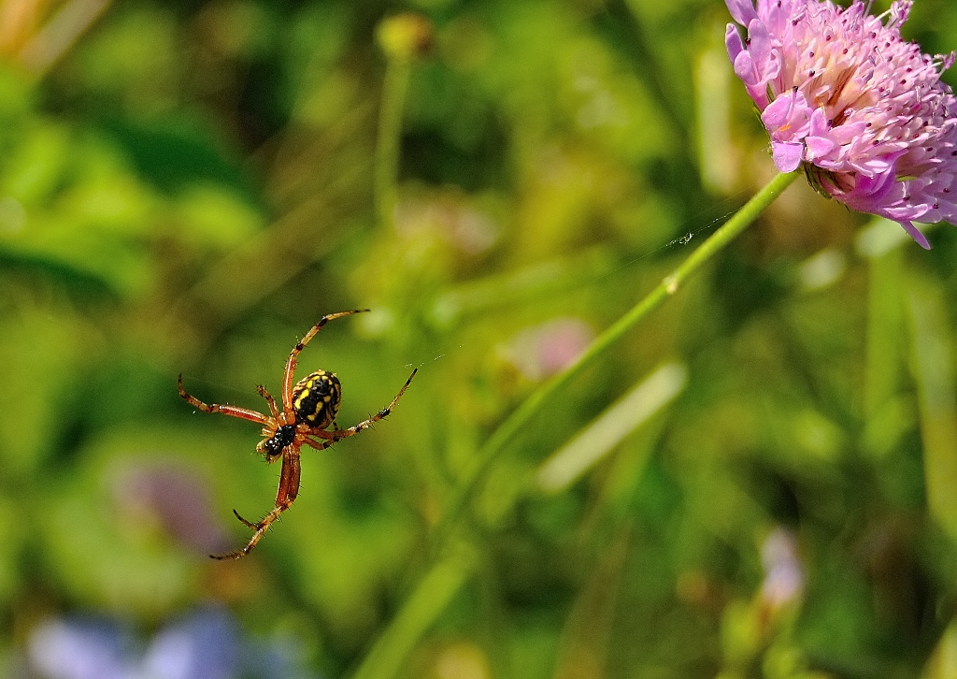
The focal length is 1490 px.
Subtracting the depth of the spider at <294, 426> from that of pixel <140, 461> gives 6 cm.
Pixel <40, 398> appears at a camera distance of 25 cm.
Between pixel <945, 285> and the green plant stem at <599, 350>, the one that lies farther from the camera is pixel <945, 285>.
